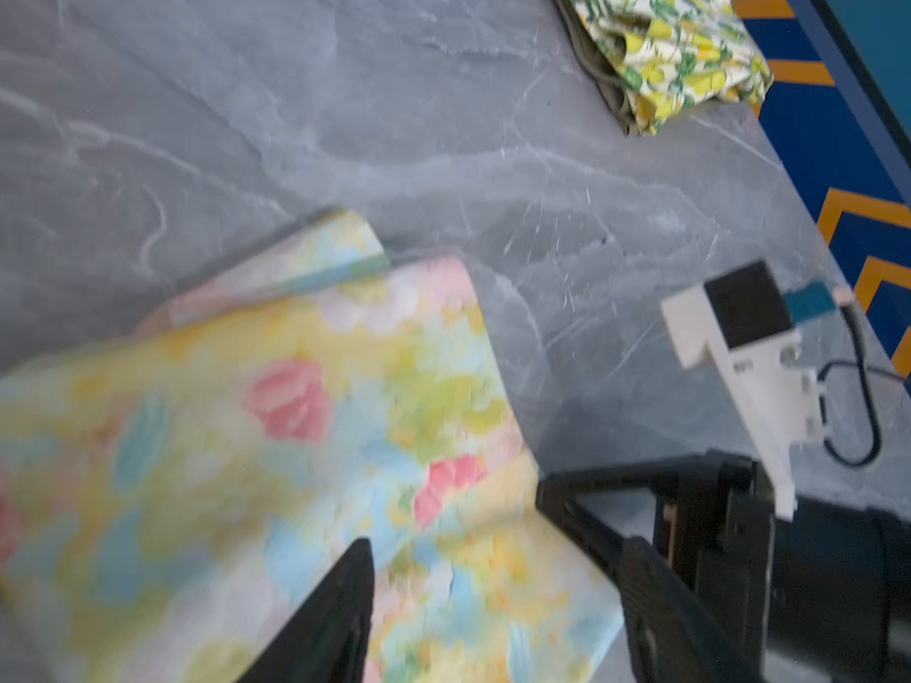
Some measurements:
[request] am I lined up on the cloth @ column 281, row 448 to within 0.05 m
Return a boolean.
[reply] False
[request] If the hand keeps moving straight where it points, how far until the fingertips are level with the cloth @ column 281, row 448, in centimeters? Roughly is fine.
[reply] 7 cm.
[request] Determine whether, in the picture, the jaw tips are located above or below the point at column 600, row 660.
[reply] Above.
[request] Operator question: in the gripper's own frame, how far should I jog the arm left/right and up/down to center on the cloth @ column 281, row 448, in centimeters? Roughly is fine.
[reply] Left: 9 cm, down: 3 cm.
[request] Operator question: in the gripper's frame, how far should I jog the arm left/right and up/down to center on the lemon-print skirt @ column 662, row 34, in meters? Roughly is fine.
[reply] Right: 0.12 m, up: 0.13 m.
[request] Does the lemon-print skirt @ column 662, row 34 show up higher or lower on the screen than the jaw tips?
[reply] Higher.
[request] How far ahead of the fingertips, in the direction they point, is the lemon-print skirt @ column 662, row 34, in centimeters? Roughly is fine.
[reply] 30 cm.
